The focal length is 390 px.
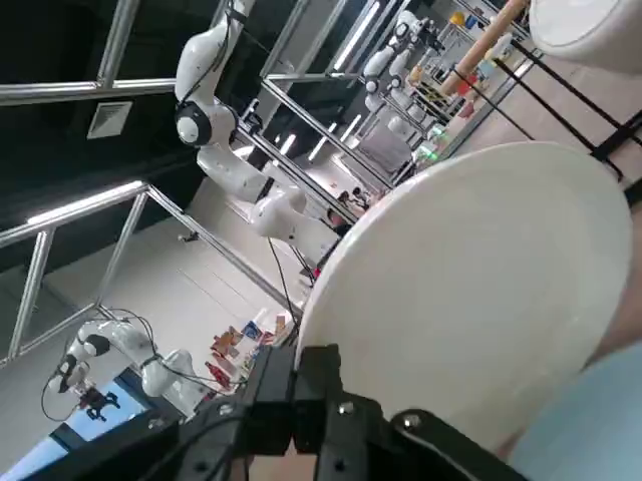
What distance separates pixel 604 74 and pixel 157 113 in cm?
510.5

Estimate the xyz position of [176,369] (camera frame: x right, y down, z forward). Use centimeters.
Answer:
(-63.3, 53.4, 165.2)

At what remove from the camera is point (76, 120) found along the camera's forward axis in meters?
3.823

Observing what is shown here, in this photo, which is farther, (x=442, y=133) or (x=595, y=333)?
(x=442, y=133)

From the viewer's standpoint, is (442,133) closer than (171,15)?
Yes

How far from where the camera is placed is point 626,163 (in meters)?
0.350

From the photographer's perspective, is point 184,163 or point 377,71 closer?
point 377,71

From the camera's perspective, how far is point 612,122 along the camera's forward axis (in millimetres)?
334

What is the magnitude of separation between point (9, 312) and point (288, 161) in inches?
142.39

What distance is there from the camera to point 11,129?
3283mm

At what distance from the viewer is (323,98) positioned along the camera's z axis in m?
6.964

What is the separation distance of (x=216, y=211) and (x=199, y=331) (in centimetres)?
212.0

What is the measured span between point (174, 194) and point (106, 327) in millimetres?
4712

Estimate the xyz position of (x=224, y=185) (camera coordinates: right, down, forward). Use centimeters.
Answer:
(-29.5, -17.4, 114.5)

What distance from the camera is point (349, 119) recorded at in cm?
707.1

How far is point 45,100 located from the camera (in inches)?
47.14

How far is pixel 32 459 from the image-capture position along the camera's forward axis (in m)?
3.478

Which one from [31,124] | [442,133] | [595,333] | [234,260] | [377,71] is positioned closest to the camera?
[595,333]

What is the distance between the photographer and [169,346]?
4709mm

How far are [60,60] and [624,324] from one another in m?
4.142

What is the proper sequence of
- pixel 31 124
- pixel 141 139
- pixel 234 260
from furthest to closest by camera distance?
pixel 141 139
pixel 31 124
pixel 234 260

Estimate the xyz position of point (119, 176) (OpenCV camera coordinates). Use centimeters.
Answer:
(-251.4, -83.7, 474.9)

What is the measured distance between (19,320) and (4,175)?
2.181 meters
